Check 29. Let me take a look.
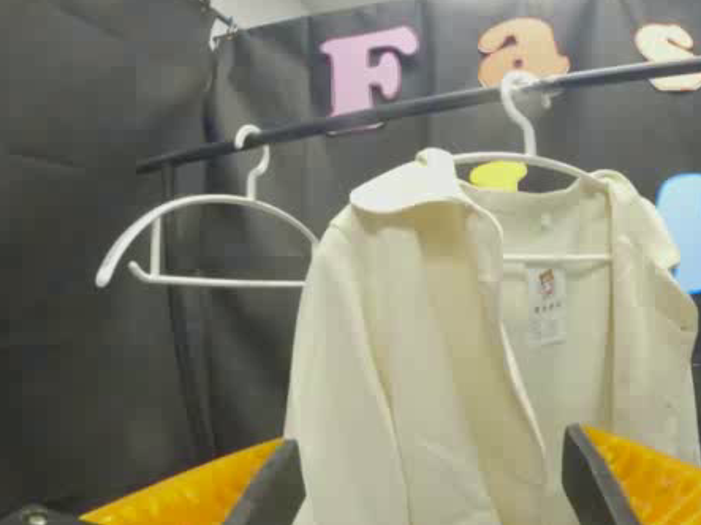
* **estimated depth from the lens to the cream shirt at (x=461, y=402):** 36.7 cm
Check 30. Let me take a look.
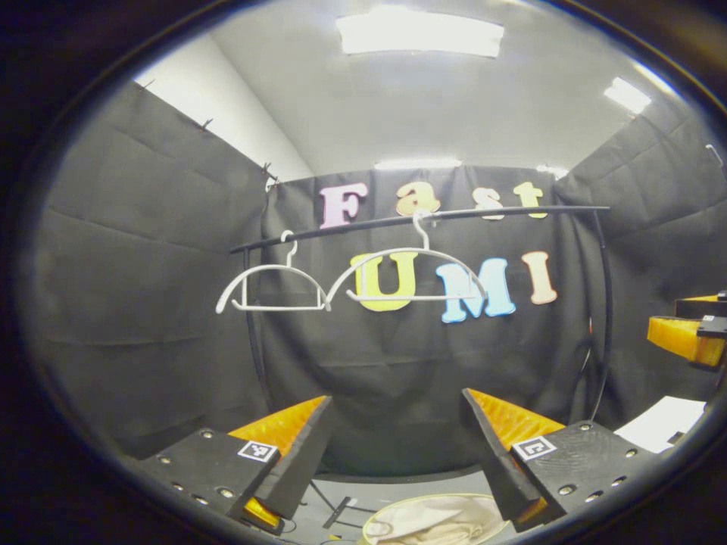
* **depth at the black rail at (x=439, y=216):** 45.9 cm
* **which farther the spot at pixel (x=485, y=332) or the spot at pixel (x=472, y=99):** the spot at pixel (x=472, y=99)
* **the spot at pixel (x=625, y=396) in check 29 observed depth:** 43.2 cm
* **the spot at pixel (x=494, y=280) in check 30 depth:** 95.0 cm
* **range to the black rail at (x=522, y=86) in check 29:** 44.0 cm
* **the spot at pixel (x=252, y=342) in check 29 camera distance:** 113.9 cm
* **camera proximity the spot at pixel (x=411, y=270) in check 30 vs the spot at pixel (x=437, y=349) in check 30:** the spot at pixel (x=437, y=349) in check 30
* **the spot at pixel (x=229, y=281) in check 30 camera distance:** 99.6 cm
